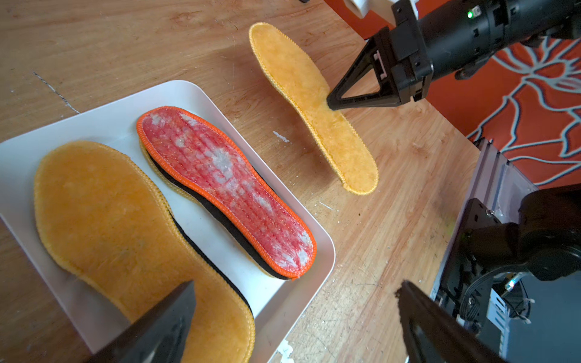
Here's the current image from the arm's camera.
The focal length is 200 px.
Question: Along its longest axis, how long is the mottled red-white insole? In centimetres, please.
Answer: 24

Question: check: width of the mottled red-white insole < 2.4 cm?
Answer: No

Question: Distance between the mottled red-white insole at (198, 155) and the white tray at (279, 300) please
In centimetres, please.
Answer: 17

